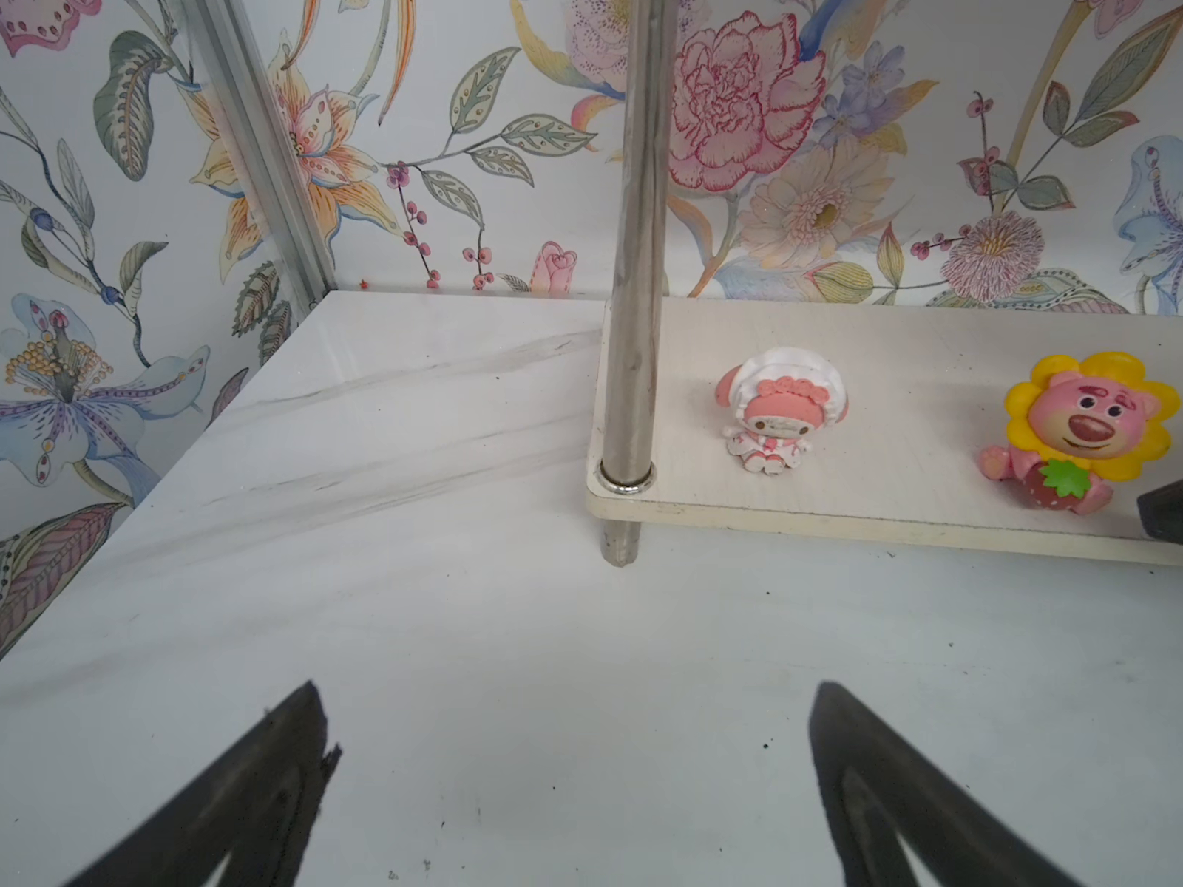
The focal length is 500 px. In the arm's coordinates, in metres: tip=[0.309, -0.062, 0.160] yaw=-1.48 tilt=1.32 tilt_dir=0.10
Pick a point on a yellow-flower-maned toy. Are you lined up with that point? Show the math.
Yellow-flower-maned toy: pixel (1085, 429)
Spot straight below the gripper: (573, 881)
Offset right in the image ≈ 0.225 m
Offset up in the image ≈ 0.125 m
Image right, in the arm's axes = (cos(yaw), sin(yaw)) = (cos(-1.48), sin(-1.48)) = (0.091, -0.996)
Image up, in the arm's axes = (-sin(yaw), cos(yaw)) = (0.996, 0.091)
Move = offset right × image right + offset up × image up = 0.225 × (0.091, -0.996) + 0.125 × (0.996, 0.091) = (0.145, -0.213) m
Target = tip + move = (0.309, -0.062) + (0.145, -0.213) = (0.454, -0.275) m
Length of the move = √(0.145² + (-0.213)²) = 0.258 m
Lined up (within 0.02 m)? 0.258 ≥ 0.02, so no
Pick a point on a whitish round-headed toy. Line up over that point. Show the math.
Whitish round-headed toy: pixel (781, 411)
Spot straight below the gripper: (573, 881)
Offset right in the image ≈ 0.096 m
Offset up in the image ≈ 0.138 m
Image right, in the arm's axes = (cos(yaw), sin(yaw)) = (cos(-1.48), sin(-1.48)) = (0.091, -0.996)
Image up, in the arm's axes = (-sin(yaw), cos(yaw)) = (0.996, 0.091)
Move = offset right × image right + offset up × image up = 0.096 × (0.091, -0.996) + 0.138 × (0.996, 0.091) = (0.146, -0.083) m
Target = tip + move = (0.309, -0.062) + (0.146, -0.083) = (0.455, -0.145) m
Length of the move = √(0.146² + (-0.083)²) = 0.168 m
Lined up already (within 0.02 m)? 0.168 ≥ 0.02, so no
